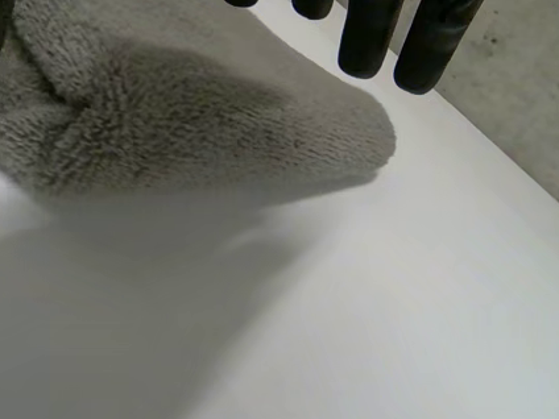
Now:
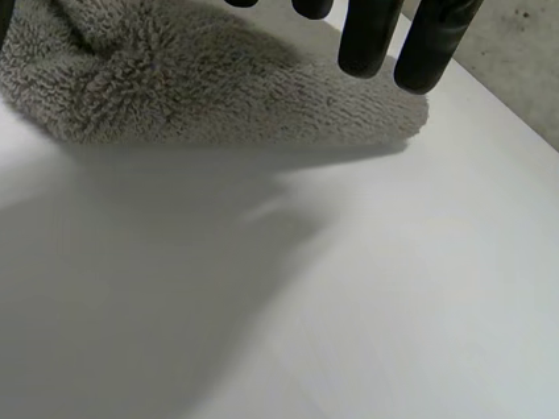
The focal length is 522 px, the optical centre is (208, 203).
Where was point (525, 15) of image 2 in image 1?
[493, 40]
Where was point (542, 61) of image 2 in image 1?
[510, 85]
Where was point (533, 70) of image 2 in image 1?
[502, 94]
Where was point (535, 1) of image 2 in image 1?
[503, 28]
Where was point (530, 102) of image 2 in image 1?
[500, 124]
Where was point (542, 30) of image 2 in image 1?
[510, 56]
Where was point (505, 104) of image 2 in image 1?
[476, 126]
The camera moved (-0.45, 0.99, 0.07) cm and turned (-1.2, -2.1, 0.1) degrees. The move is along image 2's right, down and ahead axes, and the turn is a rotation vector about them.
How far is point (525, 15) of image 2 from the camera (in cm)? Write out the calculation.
Match in image 1: (493, 40)
Lens distortion: small
Without the rotation = (493, 40) rotated by (1.2, 2.1, -0.1) degrees = (520, 24)
Shift in y = 24 − 15 = 9 px, too small to triangulate
Depth ≈ 54.2 cm
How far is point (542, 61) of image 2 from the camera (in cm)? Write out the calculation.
Match in image 1: (510, 85)
Lens distortion: small
Without the rotation = (510, 85) rotated by (1.2, 2.1, -0.1) degrees = (538, 70)
Shift in y = 70 − 61 = 9 px, too small to triangulate
Depth ≈ 54.4 cm
